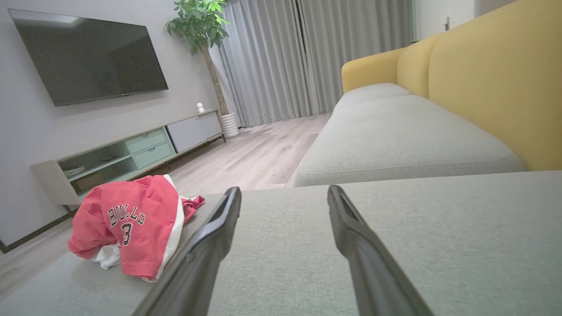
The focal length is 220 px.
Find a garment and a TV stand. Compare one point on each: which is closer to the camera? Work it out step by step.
Garment: at (131, 223), depth ≈ 31.3 cm
TV stand: at (131, 153), depth ≈ 193.9 cm
Depths: 31.3 < 193.9
Answer: garment
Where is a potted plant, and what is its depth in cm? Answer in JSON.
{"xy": [199, 26], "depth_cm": 280.8}
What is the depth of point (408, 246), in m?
0.244
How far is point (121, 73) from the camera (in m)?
2.102
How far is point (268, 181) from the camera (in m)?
1.503
